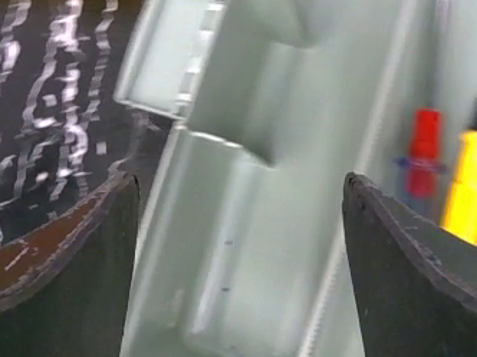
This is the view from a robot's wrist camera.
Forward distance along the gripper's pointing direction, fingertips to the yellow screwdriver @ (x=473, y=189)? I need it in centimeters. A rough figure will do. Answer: approx. 6 cm
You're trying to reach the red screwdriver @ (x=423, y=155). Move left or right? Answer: right
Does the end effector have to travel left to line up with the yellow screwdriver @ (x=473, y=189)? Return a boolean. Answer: false
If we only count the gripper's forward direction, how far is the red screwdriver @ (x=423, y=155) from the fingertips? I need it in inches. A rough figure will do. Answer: approx. 3 in
